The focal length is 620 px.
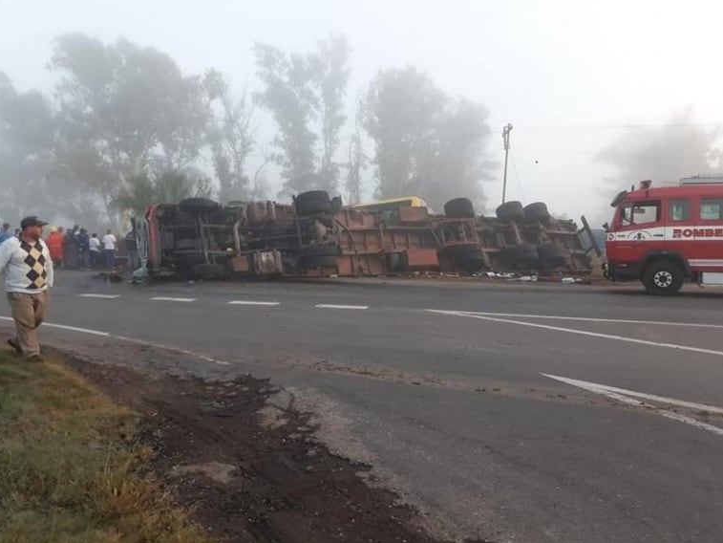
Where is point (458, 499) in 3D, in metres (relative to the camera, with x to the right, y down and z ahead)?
(0.61, 1.42, 3.84)

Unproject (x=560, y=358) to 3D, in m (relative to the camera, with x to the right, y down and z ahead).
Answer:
(2.48, 1.08, 7.70)

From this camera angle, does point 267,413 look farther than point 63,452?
Yes

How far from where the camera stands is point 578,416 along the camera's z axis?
17.8 ft

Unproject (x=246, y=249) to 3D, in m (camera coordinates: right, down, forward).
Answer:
(-3.48, -0.68, 18.72)

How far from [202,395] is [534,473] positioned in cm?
331

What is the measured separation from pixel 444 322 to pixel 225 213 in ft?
33.4

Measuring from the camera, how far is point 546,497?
12.7ft

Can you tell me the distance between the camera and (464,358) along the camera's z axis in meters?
7.72

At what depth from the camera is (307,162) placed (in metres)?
55.2

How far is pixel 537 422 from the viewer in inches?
208

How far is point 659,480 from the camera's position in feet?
13.6

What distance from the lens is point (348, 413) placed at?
5.51m

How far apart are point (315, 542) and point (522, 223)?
19.8m

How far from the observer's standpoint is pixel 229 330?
31.8 feet

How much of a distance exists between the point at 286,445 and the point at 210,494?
0.98 meters

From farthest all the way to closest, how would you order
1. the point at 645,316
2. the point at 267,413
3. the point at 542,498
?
the point at 645,316 > the point at 267,413 > the point at 542,498

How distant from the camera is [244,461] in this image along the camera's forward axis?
433cm

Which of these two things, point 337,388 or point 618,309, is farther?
point 618,309

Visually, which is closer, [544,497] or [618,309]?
[544,497]

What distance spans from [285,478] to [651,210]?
45.2 feet

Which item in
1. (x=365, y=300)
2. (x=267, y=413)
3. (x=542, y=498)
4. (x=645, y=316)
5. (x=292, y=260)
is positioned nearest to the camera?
(x=542, y=498)

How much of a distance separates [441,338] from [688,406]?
3748 mm
